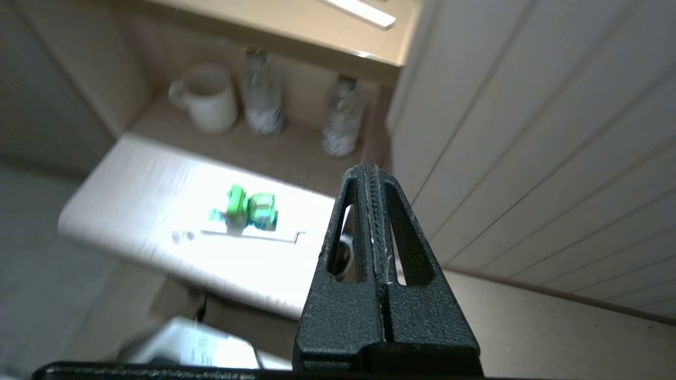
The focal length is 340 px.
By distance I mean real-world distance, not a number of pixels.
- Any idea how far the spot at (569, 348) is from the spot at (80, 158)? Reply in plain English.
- Straight-line distance, the spot at (569, 348) to the spot at (80, 158): 2002 mm.
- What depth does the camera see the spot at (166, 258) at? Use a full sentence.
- The spot at (166, 258) is at a depth of 565 mm.
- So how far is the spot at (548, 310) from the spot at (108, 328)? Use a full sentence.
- The Euclidean distance from the spot at (548, 310) to the spot at (108, 328) measures 1668 mm.
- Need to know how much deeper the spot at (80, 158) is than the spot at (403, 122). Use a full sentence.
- Measured from the camera, the spot at (80, 158) sits behind the spot at (403, 122) by 556 mm.
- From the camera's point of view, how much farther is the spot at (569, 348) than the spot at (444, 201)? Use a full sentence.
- Relative to the spot at (444, 201), the spot at (569, 348) is further back by 327 mm.
